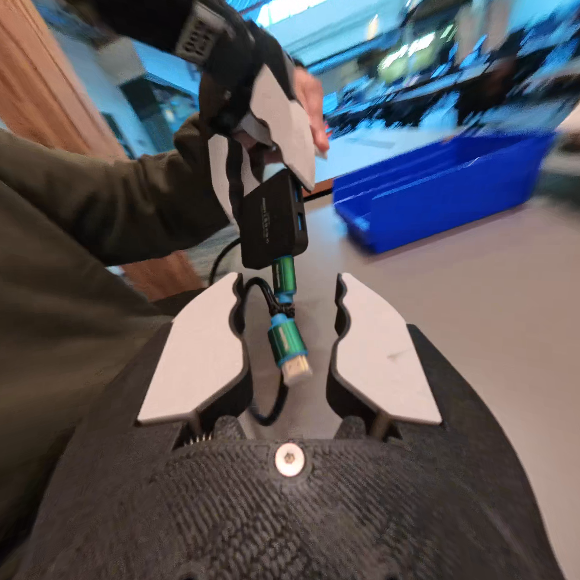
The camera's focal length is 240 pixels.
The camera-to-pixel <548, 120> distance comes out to 2.94 metres.
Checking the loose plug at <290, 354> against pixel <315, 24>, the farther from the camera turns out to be pixel <315, 24>.
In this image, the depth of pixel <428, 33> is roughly 4.75 metres.
